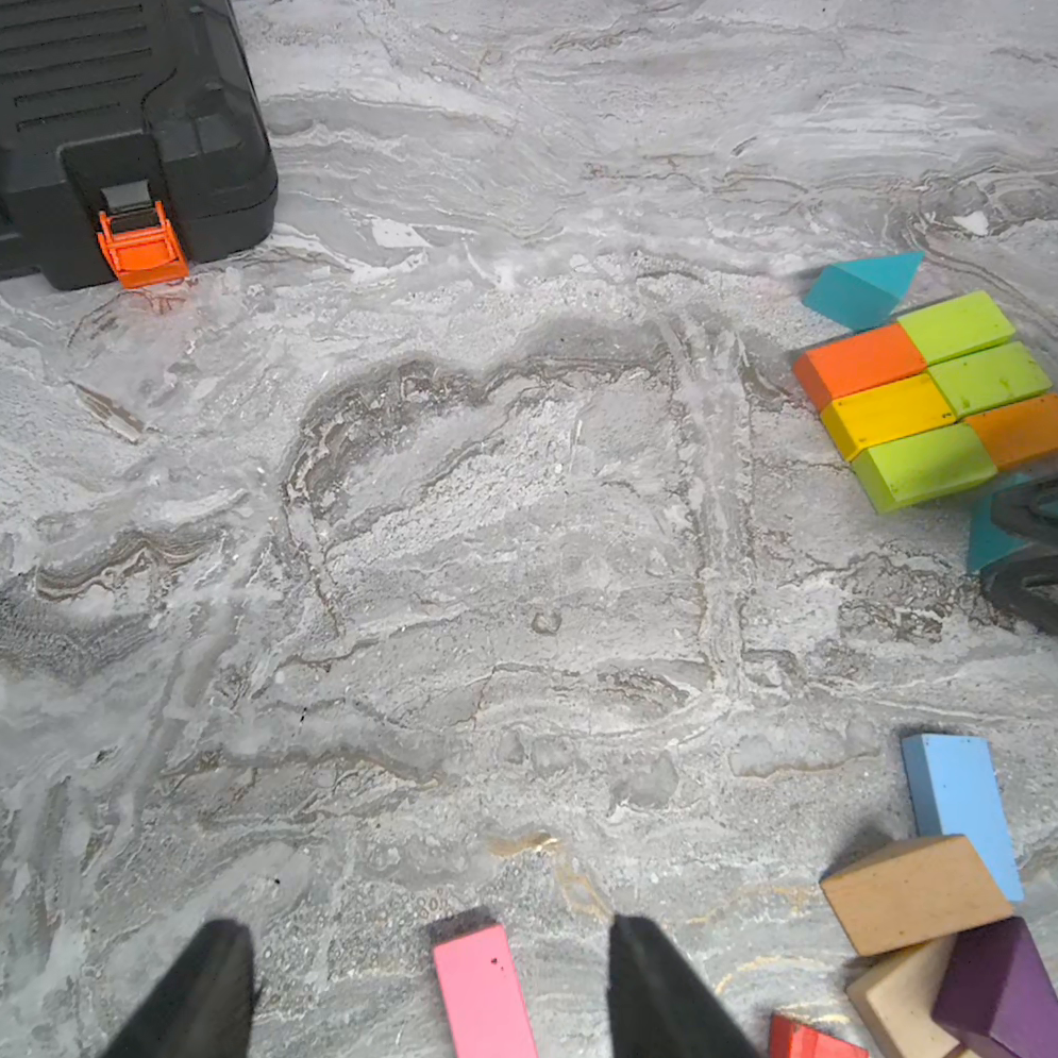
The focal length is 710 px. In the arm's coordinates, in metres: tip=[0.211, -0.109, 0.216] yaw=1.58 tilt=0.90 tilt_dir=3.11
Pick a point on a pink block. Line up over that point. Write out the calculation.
Pink block: at (492, 1030)
Where the gripper would land: (408, 925)
Offset right in the picture ≈ 0.032 m
Offset up in the picture ≈ -0.033 m
Picture right, in the arm's axes = (cos(yaw), sin(yaw)) = (cos(1.58), sin(1.58)) = (-0.009, 1.000)
Picture up, in the arm's axes = (-sin(yaw), cos(yaw)) = (-1.000, -0.009)
Move = offset right * picture right + offset up * picture up = 0.032 * (-0.009, 1.000) + (-0.033) * (-1.000, -0.009) = (0.033, 0.032) m
Goal = tip + move = (0.211, -0.109) + (0.033, 0.032) = (0.244, -0.077) m
Length of the move = sqrt(0.033^2 + 0.032^2) = 0.046 m
Already lined up (within 0.02 m)? 0.046 >= 0.02, so no
